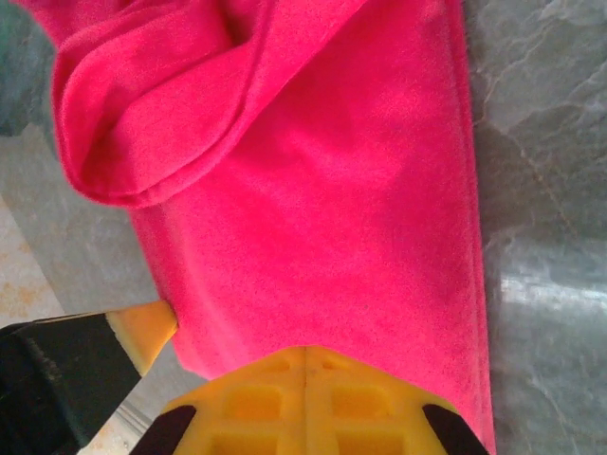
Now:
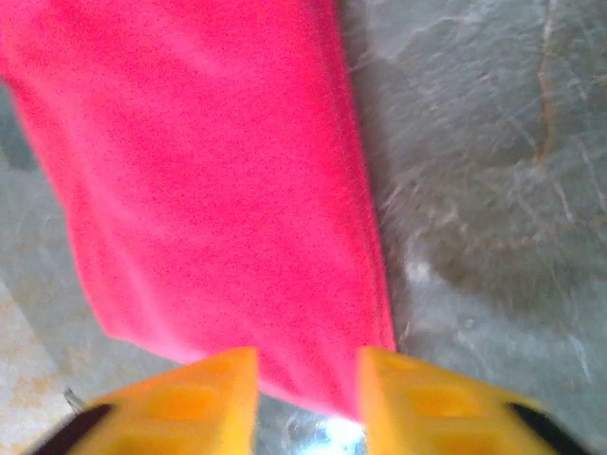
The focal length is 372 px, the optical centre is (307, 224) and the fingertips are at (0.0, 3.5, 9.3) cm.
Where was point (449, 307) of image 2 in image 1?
[528, 355]
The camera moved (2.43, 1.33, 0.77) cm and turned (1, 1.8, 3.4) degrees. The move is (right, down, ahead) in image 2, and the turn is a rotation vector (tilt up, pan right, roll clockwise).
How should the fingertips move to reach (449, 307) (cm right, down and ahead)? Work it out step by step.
Match in image 1: (528, 355)
Lens distortion: small
Without the rotation = (528, 355) rotated by (-1, -1.8, -3.4) degrees = (521, 347)
Parallax in x = 521 − 449 = 72 px
Pixels from centre = 521 − 307 = 214 px
Depth = (focal length × move right − pixels from centre × move ahead) ÷ parallax = (372 × 2.43 − 214 × 0.77) ÷ 72 = (903.96 − 164.78) ÷ 72 = 739.18 ÷ 72 = 10.3 cm
Right of the camera = (x − centre x) × depth ÷ focal length = (449 − 307) × 10.3 ÷ 372 = 3.9 cm
Down from the camera = (y − centre y) × depth ÷ focal length = (307 − 224) × 10.3 ÷ 372 = 2.3 cm
Offset = (right, down, depth) − fingertips = (3.9, 2.3, 10.3) − (0.0, 3.5, 9.3) = (3.9, -1.2, 1.0) cm
Between the fingers? maybe
